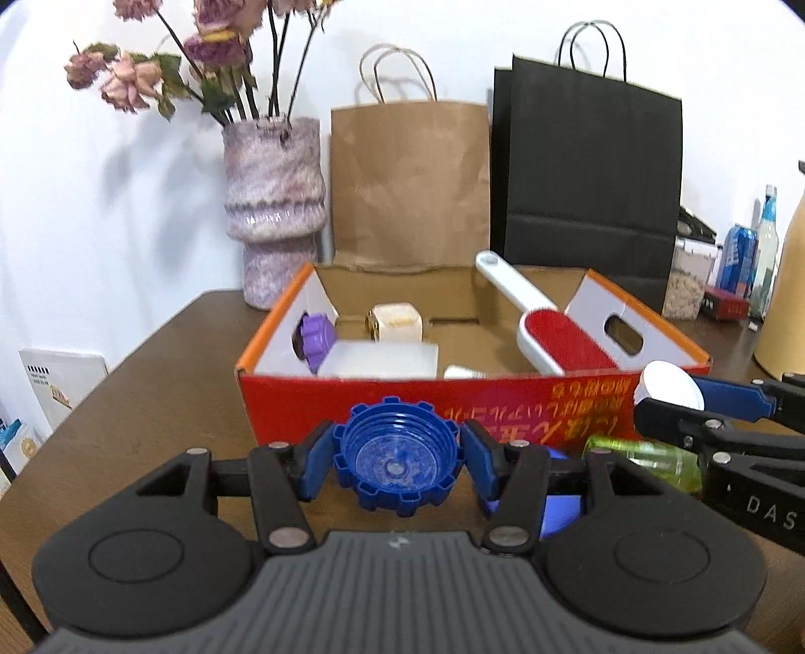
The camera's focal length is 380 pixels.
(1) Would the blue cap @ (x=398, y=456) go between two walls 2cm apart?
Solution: no
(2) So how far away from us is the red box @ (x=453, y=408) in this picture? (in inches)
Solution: 8.2in
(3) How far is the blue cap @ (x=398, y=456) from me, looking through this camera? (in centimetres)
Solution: 14.4cm
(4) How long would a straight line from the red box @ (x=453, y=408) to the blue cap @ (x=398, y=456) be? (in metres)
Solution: 0.072m
